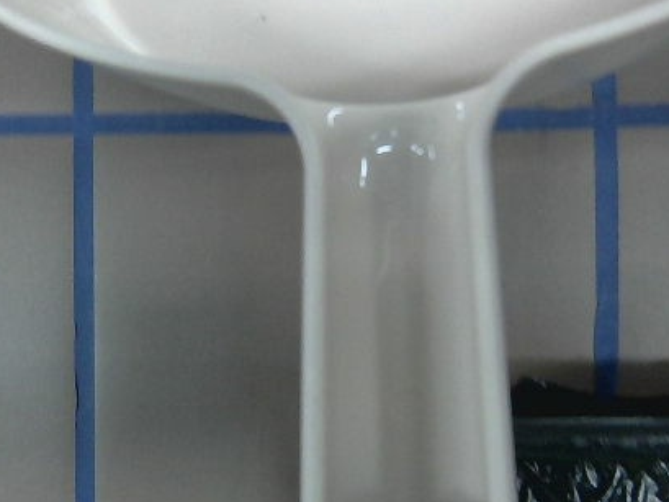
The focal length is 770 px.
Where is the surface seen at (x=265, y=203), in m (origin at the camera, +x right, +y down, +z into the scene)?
(-0.031, -0.022, 0.352)

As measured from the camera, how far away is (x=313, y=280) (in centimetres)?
12.6

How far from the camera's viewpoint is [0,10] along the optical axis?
14.7cm

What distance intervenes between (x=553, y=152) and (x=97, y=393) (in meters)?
0.235

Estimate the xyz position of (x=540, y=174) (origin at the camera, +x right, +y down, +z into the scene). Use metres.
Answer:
(0.091, -0.034, 0.342)

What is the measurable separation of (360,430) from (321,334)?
2.0cm

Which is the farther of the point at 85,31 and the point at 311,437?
the point at 85,31

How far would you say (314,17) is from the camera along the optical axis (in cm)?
19.6

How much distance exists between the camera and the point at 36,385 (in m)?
0.357

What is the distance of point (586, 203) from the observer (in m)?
0.340

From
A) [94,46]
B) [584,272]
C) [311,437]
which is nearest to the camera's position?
[311,437]

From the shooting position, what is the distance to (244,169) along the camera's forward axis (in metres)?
0.354

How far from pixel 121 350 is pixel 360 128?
248mm

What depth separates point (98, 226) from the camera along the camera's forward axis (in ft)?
1.175

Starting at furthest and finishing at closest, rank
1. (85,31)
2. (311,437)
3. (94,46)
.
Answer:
1. (85,31)
2. (94,46)
3. (311,437)

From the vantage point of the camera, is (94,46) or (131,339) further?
(131,339)

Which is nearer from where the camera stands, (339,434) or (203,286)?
(339,434)

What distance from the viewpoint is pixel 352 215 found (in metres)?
0.139

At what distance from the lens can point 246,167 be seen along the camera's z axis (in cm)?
35.4

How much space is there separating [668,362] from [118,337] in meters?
0.248

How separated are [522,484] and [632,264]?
10.8cm

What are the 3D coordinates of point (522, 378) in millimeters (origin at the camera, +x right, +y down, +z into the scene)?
(78, 53, 315)

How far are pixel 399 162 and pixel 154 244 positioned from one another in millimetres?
235
